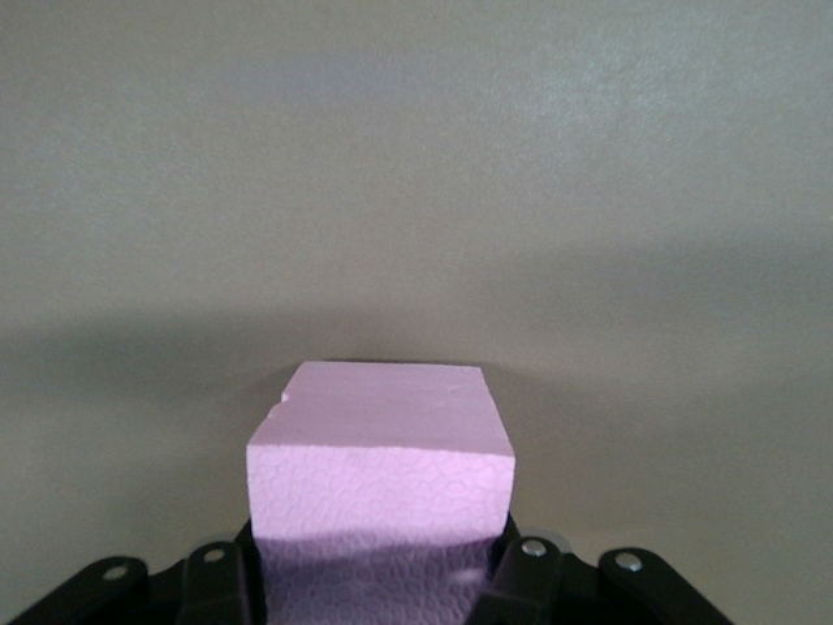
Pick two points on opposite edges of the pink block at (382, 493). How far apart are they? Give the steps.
Actual span ≈ 6.0 cm
Opposite edges: (250, 493), (510, 493)
Apparent span = 510 − 250 = 260 px
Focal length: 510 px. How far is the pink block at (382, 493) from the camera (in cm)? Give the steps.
Depth = focal length × actual span / apparent span = 510 × 6.0 / 260 = 11.8 cm
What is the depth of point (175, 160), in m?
0.170
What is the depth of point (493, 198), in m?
0.174
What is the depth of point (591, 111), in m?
0.170
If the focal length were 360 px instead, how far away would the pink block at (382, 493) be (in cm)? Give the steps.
Depth = focal length × actual span / apparent span = 360 × 6.0 / 260 = 8.3 cm
